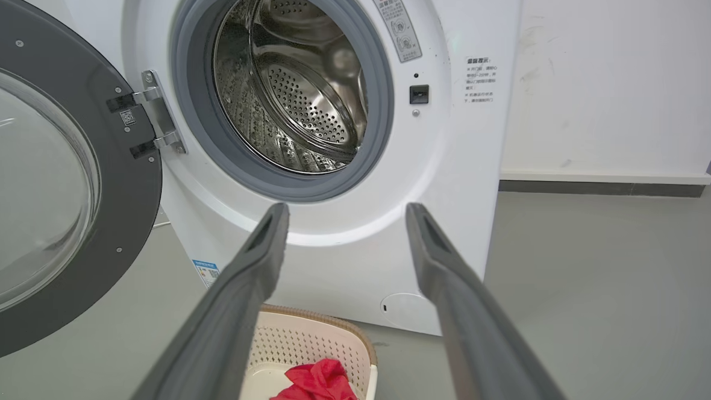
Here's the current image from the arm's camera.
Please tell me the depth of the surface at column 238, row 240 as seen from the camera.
I'd estimate 57.4 centimeters.
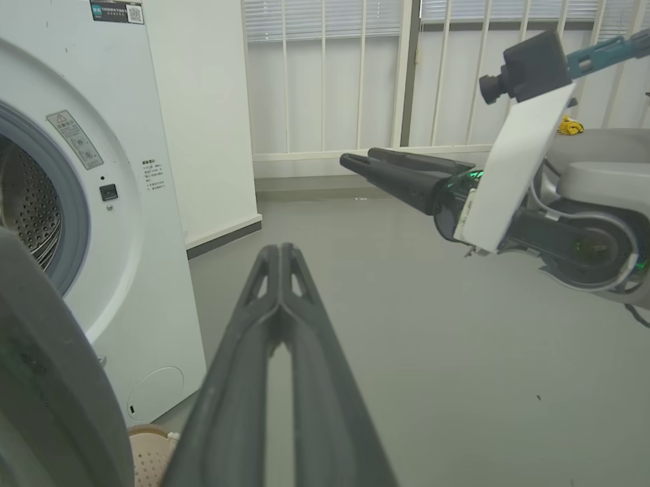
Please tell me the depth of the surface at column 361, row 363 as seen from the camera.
I'd estimate 81.1 centimeters.
